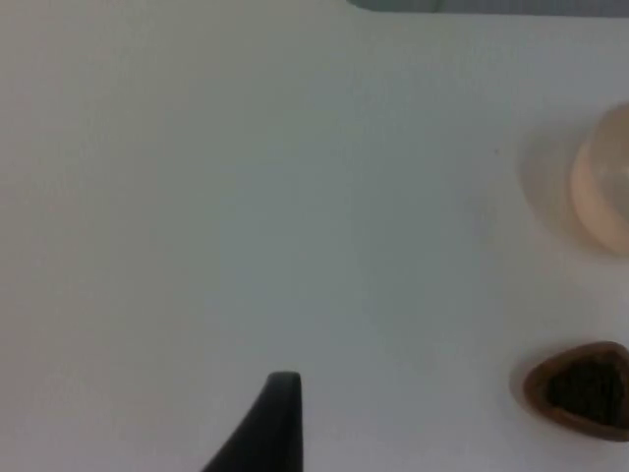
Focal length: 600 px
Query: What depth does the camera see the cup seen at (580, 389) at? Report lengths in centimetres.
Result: 47.0 centimetres.
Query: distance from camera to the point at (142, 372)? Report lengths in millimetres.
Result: 428 millimetres.
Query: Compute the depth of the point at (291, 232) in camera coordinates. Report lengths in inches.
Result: 19.5 inches.
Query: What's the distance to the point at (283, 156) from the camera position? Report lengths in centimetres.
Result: 52.4 centimetres.
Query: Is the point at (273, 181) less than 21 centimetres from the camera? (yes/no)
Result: No.
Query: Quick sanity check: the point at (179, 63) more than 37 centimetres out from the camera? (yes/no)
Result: Yes.
